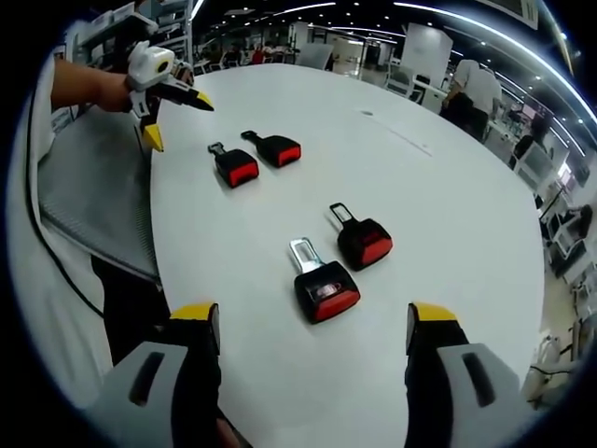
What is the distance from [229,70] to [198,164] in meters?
1.342

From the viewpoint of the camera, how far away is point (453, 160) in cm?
48.2

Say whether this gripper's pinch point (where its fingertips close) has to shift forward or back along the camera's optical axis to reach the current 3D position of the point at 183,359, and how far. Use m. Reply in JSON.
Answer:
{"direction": "back", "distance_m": 0.081}

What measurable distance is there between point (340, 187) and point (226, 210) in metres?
0.174

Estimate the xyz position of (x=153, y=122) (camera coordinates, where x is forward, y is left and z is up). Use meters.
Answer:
(0.222, 0.246, 0.164)

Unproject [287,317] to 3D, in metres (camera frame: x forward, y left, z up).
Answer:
(0.172, 0.015, -0.090)

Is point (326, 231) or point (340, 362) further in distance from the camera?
point (326, 231)

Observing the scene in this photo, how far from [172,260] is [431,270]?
32.5cm

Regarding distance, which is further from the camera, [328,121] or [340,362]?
[328,121]

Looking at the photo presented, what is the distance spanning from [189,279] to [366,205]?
25.3cm

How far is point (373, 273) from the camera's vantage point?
0.211 m

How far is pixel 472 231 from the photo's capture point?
0.274 meters

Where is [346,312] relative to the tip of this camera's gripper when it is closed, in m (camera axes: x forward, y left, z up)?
(0.055, -0.038, -0.027)

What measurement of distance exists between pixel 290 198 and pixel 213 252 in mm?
129

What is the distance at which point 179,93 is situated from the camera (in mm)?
242

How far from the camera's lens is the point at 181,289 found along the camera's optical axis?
0.571 ft

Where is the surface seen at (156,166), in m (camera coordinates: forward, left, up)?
(0.313, 0.304, 0.116)

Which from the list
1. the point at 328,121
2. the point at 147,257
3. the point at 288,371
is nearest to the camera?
the point at 288,371

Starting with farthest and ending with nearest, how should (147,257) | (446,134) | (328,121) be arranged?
(446,134) → (328,121) → (147,257)

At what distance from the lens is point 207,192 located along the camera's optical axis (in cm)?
27.3

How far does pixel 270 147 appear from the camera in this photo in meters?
0.313

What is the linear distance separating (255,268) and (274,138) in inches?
9.44

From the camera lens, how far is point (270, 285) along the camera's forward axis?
0.634ft

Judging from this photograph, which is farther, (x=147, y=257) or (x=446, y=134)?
(x=446, y=134)

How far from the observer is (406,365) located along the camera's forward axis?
0.141 m

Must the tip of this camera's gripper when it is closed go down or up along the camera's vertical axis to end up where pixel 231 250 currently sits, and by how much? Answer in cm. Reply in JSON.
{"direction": "up", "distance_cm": 3.0}

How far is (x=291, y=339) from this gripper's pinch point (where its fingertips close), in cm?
5.7
